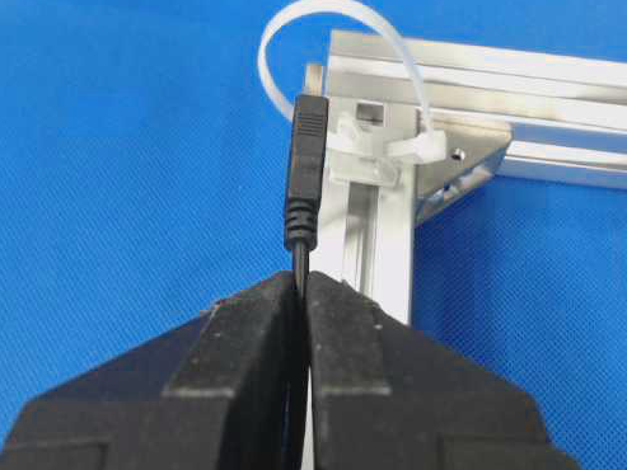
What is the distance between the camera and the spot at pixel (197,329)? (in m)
0.111 m
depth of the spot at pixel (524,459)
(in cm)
7.2 cm
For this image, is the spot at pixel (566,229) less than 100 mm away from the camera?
No
